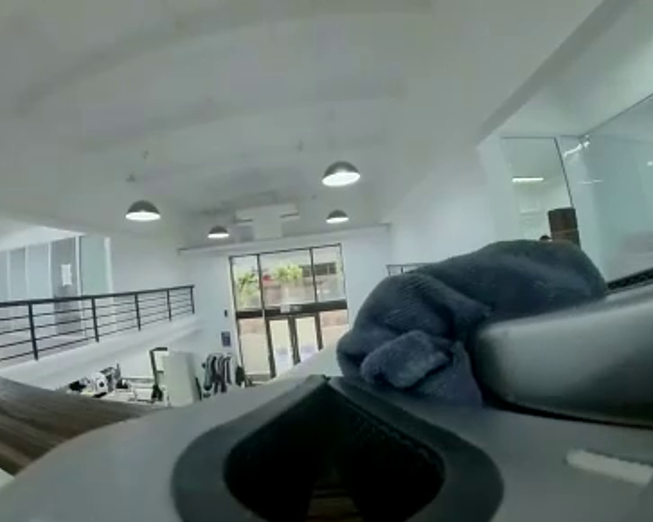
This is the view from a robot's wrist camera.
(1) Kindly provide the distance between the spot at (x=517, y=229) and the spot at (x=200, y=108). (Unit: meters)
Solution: 4.26
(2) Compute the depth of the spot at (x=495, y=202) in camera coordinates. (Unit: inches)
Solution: 100
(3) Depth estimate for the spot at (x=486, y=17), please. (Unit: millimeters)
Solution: 1454
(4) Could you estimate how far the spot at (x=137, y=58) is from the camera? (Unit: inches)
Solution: 86
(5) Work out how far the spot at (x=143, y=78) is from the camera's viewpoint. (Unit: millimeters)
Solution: 2486
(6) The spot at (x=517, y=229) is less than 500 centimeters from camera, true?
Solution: Yep
